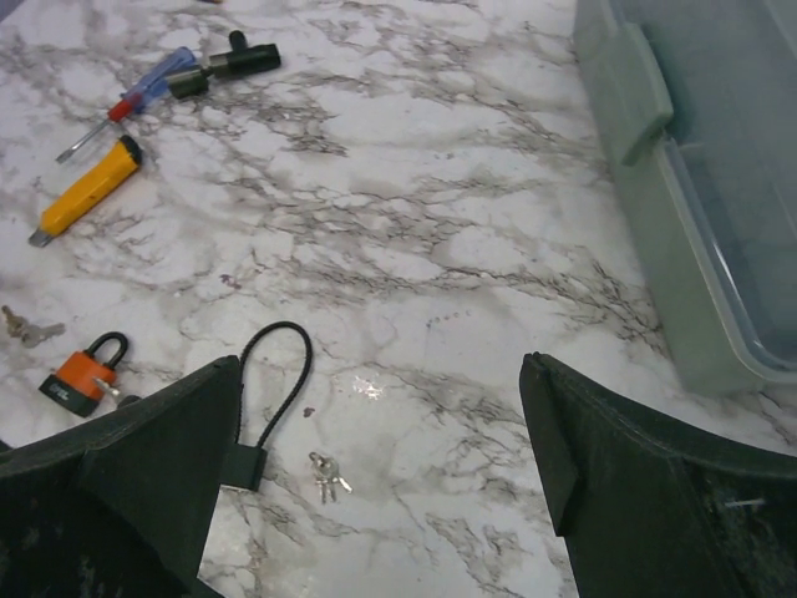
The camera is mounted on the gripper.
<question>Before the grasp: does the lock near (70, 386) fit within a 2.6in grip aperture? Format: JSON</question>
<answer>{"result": true}</answer>
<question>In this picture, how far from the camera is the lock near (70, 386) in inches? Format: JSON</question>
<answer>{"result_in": 15.6}</answer>
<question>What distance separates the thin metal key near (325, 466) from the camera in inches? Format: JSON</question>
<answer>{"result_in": 14.7}</answer>
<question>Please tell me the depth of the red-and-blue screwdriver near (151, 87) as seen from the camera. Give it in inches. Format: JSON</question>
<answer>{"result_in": 21.5}</answer>
